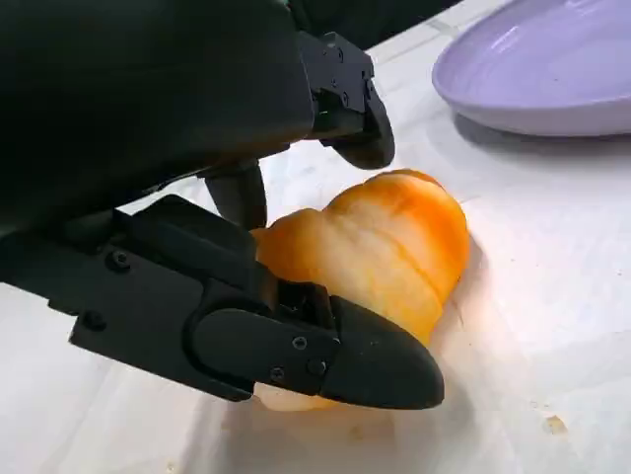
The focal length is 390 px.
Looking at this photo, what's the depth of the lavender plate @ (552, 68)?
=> Approximately 22.7 cm.
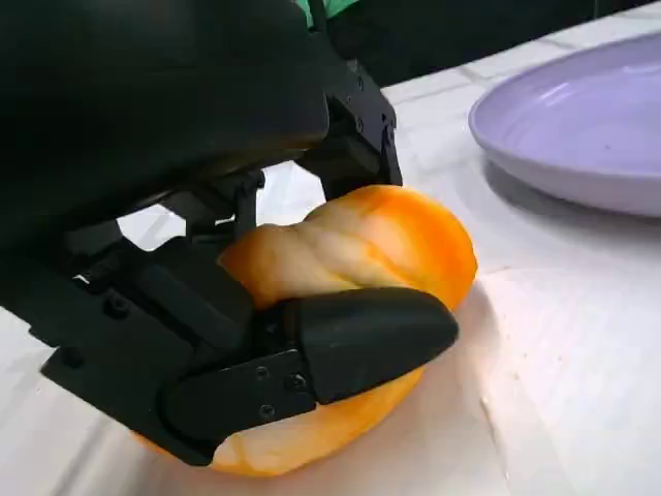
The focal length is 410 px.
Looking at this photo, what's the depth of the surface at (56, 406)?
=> Approximately 16.9 cm.
